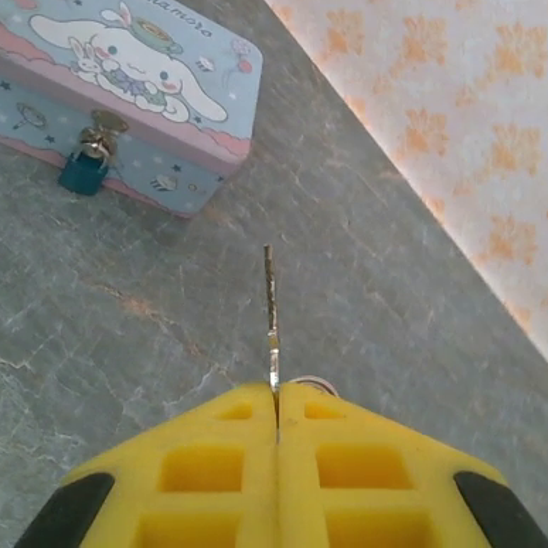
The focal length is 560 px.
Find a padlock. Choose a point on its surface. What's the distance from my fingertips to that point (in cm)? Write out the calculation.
Where the fingertips would meet: at (282, 411), depth ~ 9.3 cm
Padlock: at (87, 166), depth ~ 34.5 cm
Forward = object depth - fingertip depth = 34.5 - 9.3 = 25.2 cm
Right of the fingertips ~ -12.1 cm
Down from the fingertips ~ -5.8 cm
Straight-line distance = sqrt(forward**2 + right**2 + down**2) = sqrt(25.2**2 + (-12.1)**2 + (-5.8)**2) = 28.5 cm
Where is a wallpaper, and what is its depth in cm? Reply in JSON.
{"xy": [518, 27], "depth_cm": 50.4}
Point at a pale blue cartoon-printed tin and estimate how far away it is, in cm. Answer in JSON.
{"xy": [94, 74], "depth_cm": 32.4}
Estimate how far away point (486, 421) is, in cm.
45.6
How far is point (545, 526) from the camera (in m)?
0.427
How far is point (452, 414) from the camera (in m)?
0.438
